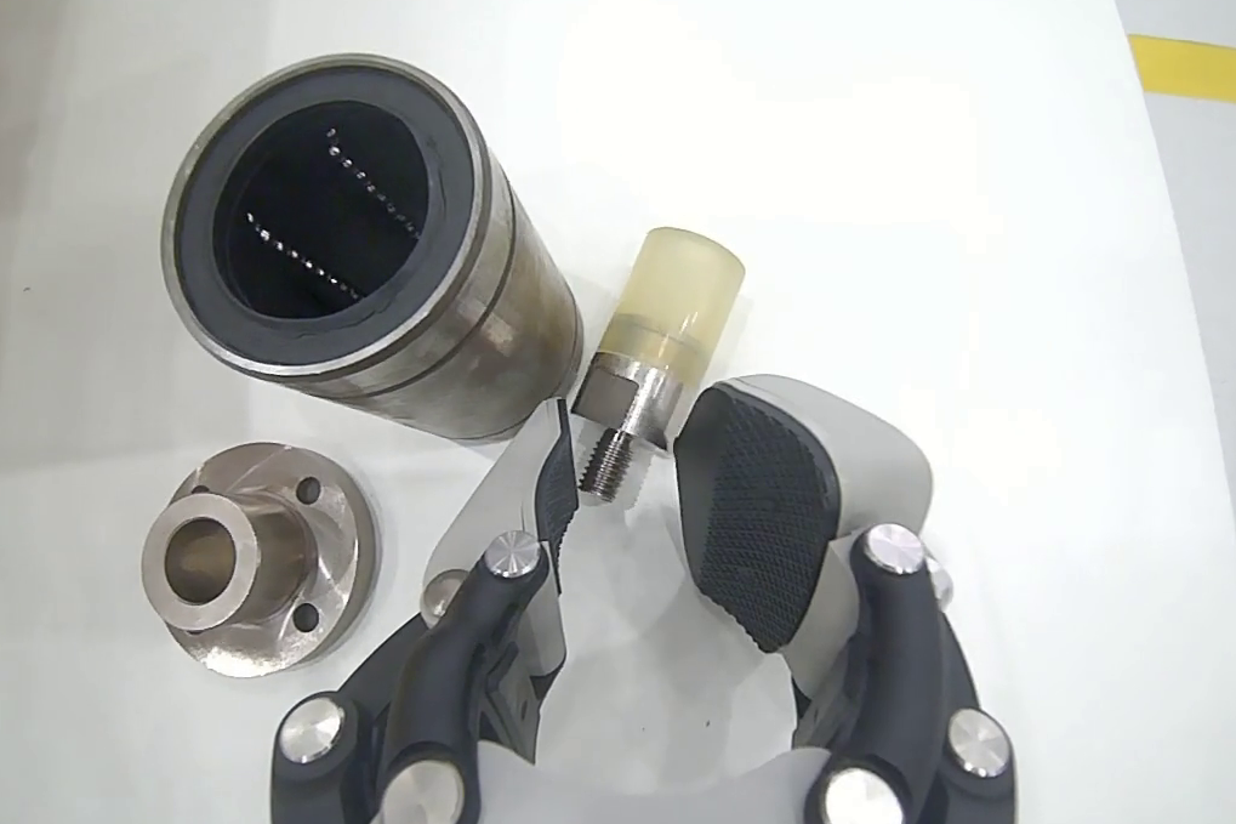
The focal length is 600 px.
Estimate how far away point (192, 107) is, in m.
0.180
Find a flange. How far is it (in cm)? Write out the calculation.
Position in the image: (262, 550)
Endpoints: (192, 656), (329, 461)
Size in pixels = √((329 - 192)² + (656 - 461)²) = 238 px
Physical size ≈ 5.3 cm
Distance = focal length × physical size / size in pixels = 600 × 5.3 / 238 = 13.4 cm
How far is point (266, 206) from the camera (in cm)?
9.9
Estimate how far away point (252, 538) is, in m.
0.123
